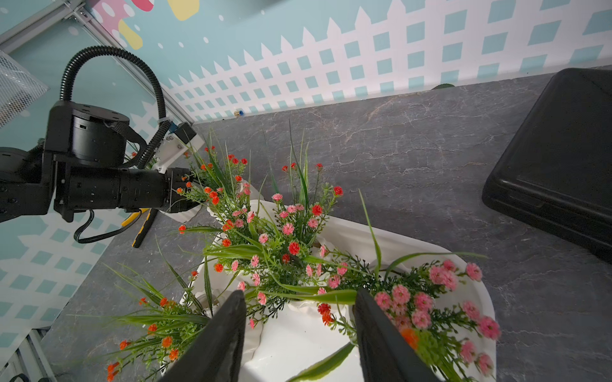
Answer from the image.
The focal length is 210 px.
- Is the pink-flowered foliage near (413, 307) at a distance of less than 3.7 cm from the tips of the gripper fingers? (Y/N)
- N
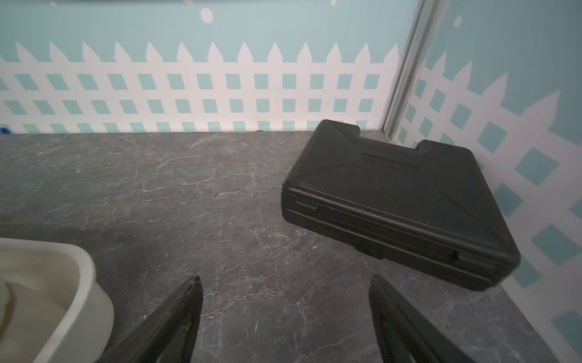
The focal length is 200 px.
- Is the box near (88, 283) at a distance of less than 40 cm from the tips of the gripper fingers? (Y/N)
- Y
